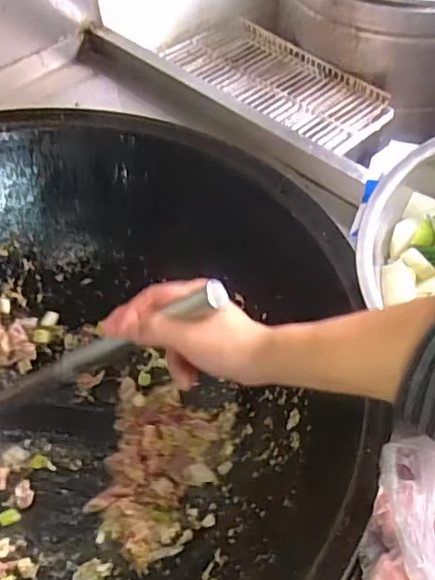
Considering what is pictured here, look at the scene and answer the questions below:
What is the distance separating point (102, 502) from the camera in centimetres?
79.0

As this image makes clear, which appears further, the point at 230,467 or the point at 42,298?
the point at 42,298

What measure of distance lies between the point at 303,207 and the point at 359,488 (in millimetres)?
380

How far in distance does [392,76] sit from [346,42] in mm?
130

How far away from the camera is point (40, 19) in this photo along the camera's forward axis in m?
1.10

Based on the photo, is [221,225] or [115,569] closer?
[115,569]

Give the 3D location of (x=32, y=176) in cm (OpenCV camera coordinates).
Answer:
(-26.8, -16.6, 93.2)

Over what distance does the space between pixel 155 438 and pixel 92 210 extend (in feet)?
1.19

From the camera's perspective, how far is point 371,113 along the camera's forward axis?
1236mm

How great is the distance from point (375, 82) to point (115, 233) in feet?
2.48

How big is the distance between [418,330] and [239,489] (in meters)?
0.41

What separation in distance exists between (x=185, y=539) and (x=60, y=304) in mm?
435

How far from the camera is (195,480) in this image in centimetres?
78.1

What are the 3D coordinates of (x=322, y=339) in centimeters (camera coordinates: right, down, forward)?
(8.7, 4.1, 46.2)

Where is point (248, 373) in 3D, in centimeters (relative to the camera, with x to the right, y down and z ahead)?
(2.8, 7.1, 48.2)

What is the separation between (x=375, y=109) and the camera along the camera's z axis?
1.24 metres

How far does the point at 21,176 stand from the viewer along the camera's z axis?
3.055ft

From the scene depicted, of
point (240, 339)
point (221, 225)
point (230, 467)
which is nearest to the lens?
point (240, 339)

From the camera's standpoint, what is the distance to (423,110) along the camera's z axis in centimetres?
132.5

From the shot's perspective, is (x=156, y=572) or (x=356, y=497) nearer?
(x=356, y=497)

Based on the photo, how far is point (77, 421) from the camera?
0.89m

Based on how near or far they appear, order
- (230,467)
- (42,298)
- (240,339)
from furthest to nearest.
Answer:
(42,298), (230,467), (240,339)

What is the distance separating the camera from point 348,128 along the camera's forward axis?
1207 mm
